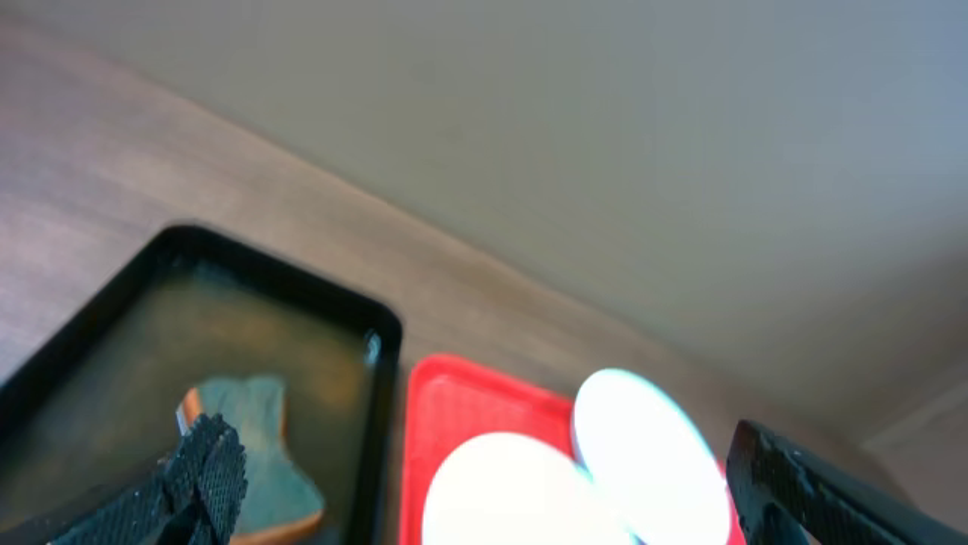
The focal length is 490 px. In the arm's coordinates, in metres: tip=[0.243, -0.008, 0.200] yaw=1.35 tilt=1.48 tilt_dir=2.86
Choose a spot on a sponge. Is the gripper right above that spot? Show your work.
Sponge: pixel (280, 515)
Where the gripper would land: below the picture
Offset right in the picture ≈ -0.006 m
Offset up in the picture ≈ 0.081 m
Picture right, in the arm's axes = (cos(yaw), sin(yaw)) = (cos(1.35), sin(1.35)) = (0.219, 0.976)
Picture up, in the arm's axes = (-sin(yaw), cos(yaw)) = (-0.976, 0.219)
Move = offset right × picture right + offset up × picture up = -0.006 × (0.219, 0.976) + 0.081 × (-0.976, 0.219) = (-0.080, 0.012) m
Target = tip + move = (0.243, -0.008) + (-0.080, 0.012) = (0.163, 0.004) m
Distance to move = √((-0.080)² + 0.012²) = 0.081 m
Lined up (within 0.02 m)? 0.081 ≥ 0.02, so no
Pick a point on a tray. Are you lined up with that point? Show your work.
Tray: pixel (206, 311)
Where the gripper would land: below the picture
Offset right in the picture ≈ -0.101 m
Offset up in the picture ≈ 0.216 m
Picture right, in the arm's axes = (cos(yaw), sin(yaw)) = (cos(1.35), sin(1.35)) = (0.219, 0.976)
Picture up, in the arm's axes = (-sin(yaw), cos(yaw)) = (-0.976, 0.219)
Move = offset right × picture right + offset up × picture up = -0.101 × (0.219, 0.976) + 0.216 × (-0.976, 0.219) = (-0.233, -0.051) m
Target = tip + move = (0.243, -0.008) + (-0.233, -0.051) = (0.010, -0.059) m
Distance to move = √((-0.233)² + (-0.051)²) = 0.239 m
Lined up (within 0.02 m)? 0.239 ≥ 0.02, so no
